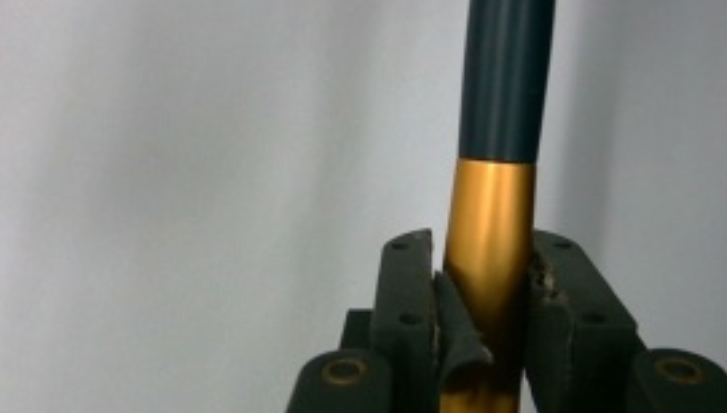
sensor-to-point 521,124 distance: 3 in
the gold ferrule seen at 486,250 z distance from camera: 4 in
depth at point 672,237: 6 in
depth at point 422,140: 7 in
measured depth of point 89,221: 8 in
point 46,49 depth from viewpoint: 8 in
